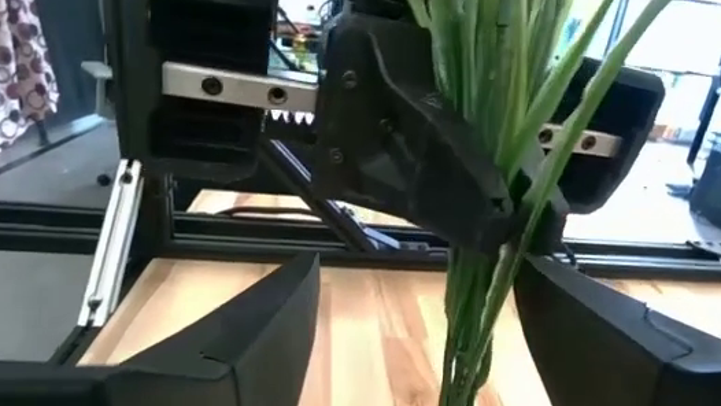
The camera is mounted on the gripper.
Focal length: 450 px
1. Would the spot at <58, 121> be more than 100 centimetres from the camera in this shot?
yep
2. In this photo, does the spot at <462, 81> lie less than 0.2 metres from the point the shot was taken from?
yep
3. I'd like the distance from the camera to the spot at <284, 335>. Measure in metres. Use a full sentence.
Along the camera's viewing axis, the spot at <284, 335> is 0.078 metres out.
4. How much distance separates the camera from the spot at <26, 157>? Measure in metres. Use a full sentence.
The z-distance from the camera to the spot at <26, 157> is 2.909 metres.
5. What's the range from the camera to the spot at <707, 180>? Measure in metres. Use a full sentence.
The spot at <707, 180> sits 3.009 metres from the camera.
